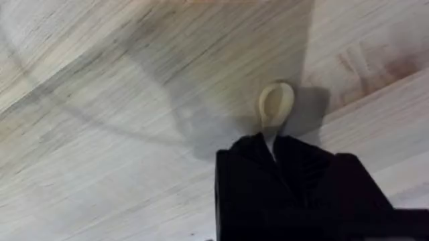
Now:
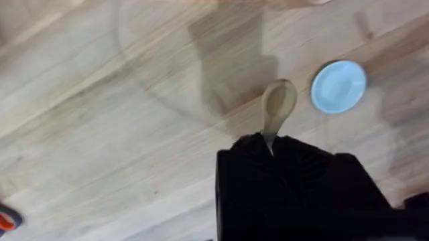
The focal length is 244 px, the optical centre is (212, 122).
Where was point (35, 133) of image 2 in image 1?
out of view
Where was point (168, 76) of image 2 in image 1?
[215, 49]
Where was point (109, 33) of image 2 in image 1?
out of view
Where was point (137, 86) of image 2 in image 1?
[149, 73]
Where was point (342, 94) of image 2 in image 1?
out of view
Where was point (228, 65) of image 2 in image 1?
[352, 15]
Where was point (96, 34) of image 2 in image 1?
out of view
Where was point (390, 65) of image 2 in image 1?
out of view
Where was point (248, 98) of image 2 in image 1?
[377, 85]
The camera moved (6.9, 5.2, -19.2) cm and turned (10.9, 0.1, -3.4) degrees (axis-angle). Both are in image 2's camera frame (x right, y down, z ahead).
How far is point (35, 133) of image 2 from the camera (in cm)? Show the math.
In image 1: out of view, so can't triangulate
Depth ≈ 39.5 cm
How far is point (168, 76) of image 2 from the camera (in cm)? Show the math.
In image 1: (215, 49)
Lens distortion: small
With the camera's turn undone = (215, 49) rotated by (-10.9, -0.1, 3.4) degrees = (217, 98)
Parallax in x = 217 - 168 = 49 px
Pixels from centre = 217 - 212 = 5 px
Depth = (focal length × move right - pixels from centre × move ahead) / parallax = (244 × 6.9 - 5 × (-19.2)) / 49 = (1683.6 - (-96)) / 49 = 1779.6 / 49 = 36.3 cm
